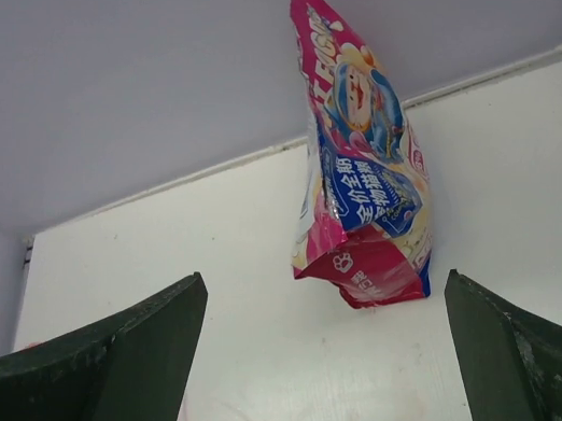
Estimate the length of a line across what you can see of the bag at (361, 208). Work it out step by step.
Actual span ≈ 35.6 cm
Endpoints: (360, 38), (362, 307)
Apparent span = √((362 − 360)² + (307 − 38)²) = 269 px
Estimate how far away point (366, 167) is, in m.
0.440
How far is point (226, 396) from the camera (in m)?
0.622
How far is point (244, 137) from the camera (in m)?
0.751
